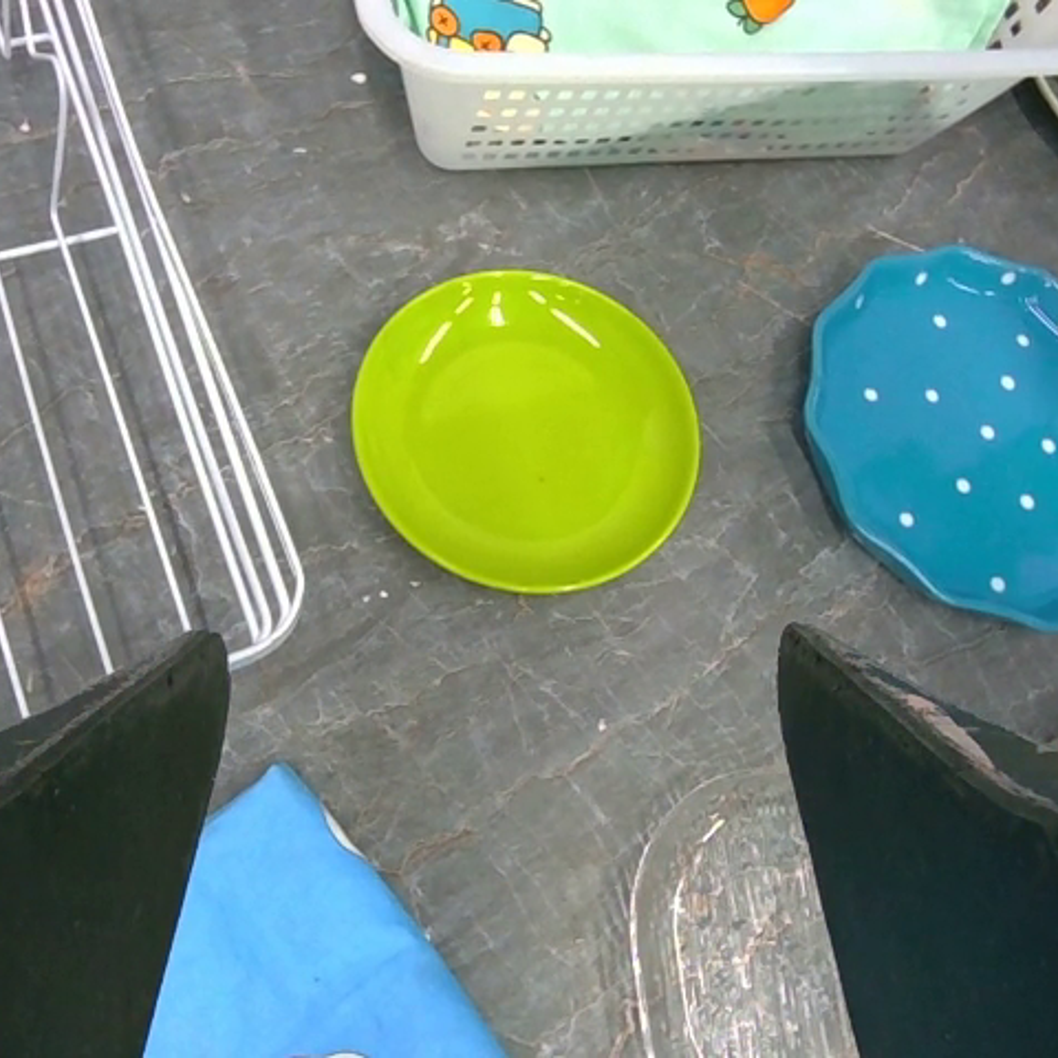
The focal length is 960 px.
- Answer up or down. In the frame, which way is the lime-green plate seen at 525,413 from the white latticed basket seen at 512,111?
- Down.
- Which way in the image, up or down, should the robot move the white latticed basket seen at 512,111 to put it at the blue dotted scalloped plate seen at 992,428?
- Down.
- To reach the white latticed basket seen at 512,111, does the blue dotted scalloped plate seen at 992,428 need to go left or right, judging by the image?
- Left.
- Getting the blue dotted scalloped plate seen at 992,428 to the lime-green plate seen at 525,413 means moving it which way on screen, right or left?
- Left.
